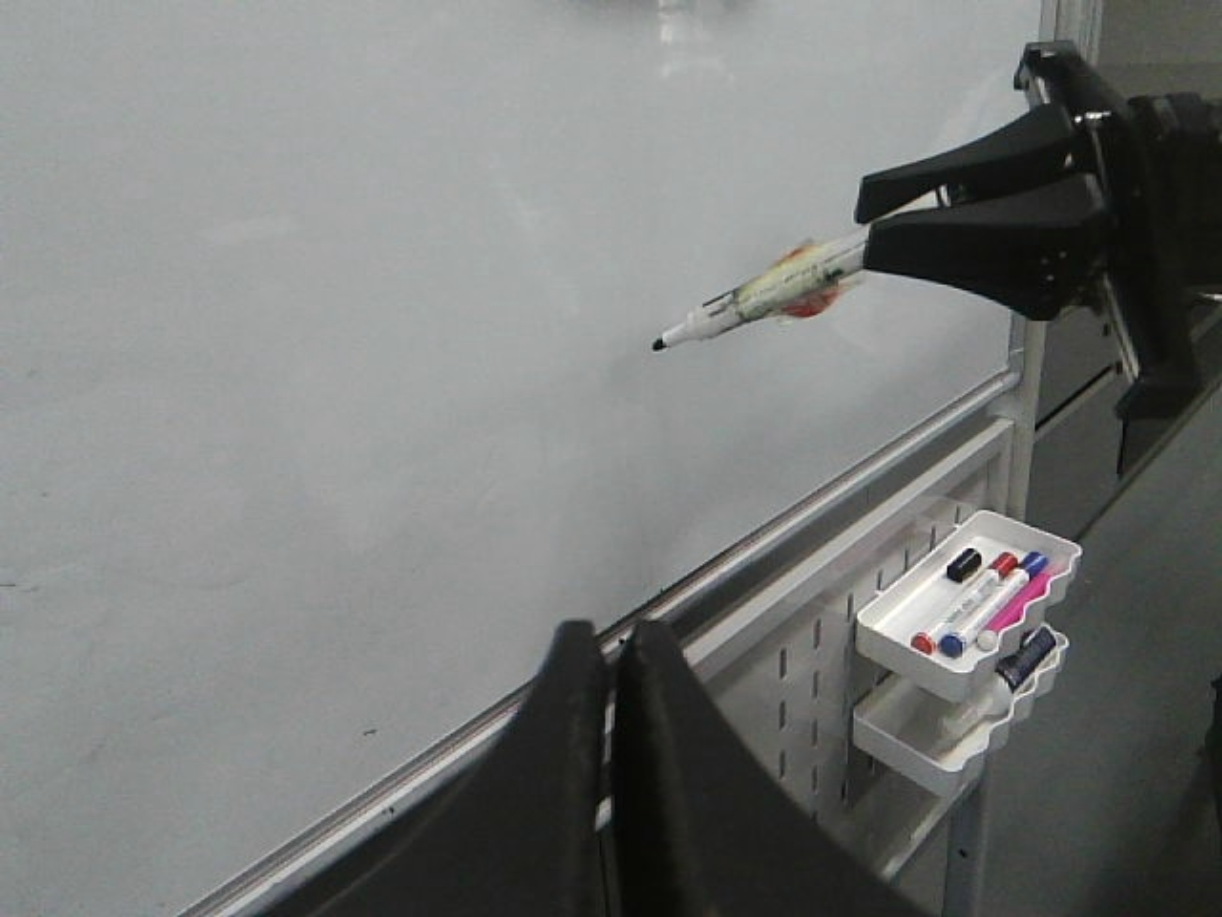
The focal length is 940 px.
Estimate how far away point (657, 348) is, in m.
0.420
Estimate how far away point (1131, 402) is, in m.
0.309
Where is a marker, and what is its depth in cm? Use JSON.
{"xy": [957, 640], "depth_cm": 65.3}
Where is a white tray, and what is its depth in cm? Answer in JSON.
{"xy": [923, 593], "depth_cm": 71.1}
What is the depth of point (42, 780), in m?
0.283
